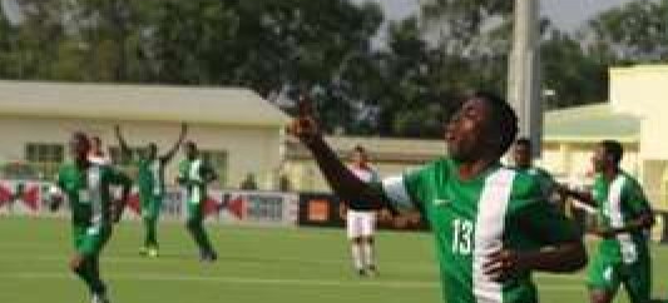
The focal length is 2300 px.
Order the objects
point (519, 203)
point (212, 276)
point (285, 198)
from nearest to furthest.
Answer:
point (519, 203) → point (212, 276) → point (285, 198)

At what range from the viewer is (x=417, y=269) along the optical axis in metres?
41.5

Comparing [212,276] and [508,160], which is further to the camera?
[212,276]

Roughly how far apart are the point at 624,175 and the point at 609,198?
0.26 metres

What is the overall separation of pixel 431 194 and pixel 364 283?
2650cm

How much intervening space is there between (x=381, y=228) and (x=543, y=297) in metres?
30.8

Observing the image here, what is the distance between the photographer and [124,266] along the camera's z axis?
38747mm

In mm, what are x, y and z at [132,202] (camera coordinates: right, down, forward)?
(-5647, 1426, 64915)

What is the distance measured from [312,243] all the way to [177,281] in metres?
19.4

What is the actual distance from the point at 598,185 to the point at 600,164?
0.41m

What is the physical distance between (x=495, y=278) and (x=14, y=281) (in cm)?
2454

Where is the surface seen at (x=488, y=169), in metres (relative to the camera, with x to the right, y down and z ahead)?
(0.62, 0.07, 9.24)

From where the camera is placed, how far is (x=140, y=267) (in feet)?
127

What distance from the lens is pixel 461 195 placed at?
9.20 metres

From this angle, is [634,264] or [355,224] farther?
[355,224]

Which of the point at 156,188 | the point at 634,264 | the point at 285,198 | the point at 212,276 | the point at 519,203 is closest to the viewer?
the point at 519,203

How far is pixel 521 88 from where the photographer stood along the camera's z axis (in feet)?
105

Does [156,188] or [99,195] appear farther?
[156,188]

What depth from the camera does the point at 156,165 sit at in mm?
45055

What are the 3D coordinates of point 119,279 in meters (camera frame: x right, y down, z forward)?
(-3.18, 1.91, 34.35)

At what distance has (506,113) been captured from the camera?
29.8 ft

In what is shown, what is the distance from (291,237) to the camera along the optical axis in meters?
58.1

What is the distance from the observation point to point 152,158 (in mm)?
44466
